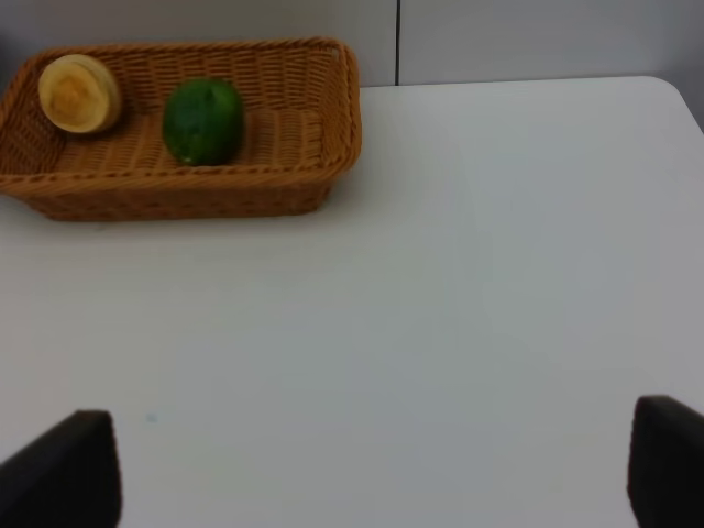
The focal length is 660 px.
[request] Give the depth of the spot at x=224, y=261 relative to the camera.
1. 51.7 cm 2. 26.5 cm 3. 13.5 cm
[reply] 1.
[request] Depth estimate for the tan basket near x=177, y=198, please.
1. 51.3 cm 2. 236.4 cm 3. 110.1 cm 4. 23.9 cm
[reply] 1.
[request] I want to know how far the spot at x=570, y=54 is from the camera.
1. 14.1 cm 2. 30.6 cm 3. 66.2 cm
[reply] 3.
